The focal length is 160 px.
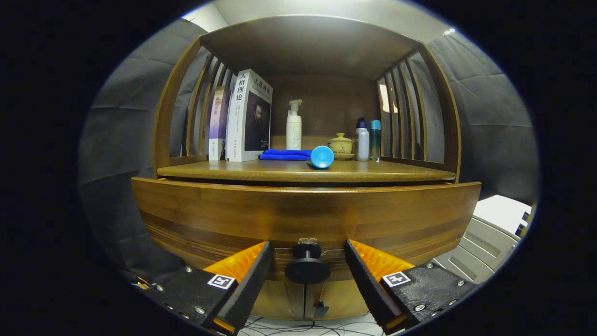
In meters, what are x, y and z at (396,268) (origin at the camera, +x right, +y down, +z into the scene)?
(0.067, 0.078, 0.071)

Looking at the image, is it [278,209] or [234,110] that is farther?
[234,110]

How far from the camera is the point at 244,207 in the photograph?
14.3 centimetres

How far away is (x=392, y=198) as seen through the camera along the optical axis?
0.447 feet

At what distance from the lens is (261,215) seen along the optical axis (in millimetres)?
143

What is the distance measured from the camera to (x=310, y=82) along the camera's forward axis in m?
0.520

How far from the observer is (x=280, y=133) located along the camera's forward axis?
54.1cm

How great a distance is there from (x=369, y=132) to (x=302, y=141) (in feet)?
0.756

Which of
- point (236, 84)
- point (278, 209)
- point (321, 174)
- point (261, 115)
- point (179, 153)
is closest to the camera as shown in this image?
point (278, 209)

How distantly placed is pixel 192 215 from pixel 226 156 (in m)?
0.265

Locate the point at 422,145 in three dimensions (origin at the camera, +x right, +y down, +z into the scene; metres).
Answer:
(0.284, -0.065, 0.281)

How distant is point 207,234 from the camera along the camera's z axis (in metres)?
0.149

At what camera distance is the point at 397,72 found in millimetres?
325

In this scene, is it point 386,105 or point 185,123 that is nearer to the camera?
point 386,105

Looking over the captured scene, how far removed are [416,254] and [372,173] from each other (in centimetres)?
15.7

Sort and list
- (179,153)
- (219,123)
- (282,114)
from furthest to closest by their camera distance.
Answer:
(179,153)
(282,114)
(219,123)

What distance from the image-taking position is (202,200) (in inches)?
5.70

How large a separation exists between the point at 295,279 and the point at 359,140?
0.405m

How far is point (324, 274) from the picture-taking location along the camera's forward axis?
4.10 inches

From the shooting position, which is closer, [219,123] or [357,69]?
[219,123]

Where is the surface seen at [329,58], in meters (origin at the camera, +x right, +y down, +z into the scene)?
(0.090, -0.404, 0.380)

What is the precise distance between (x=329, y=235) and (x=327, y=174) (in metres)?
0.081

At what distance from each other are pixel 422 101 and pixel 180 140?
1.103 meters
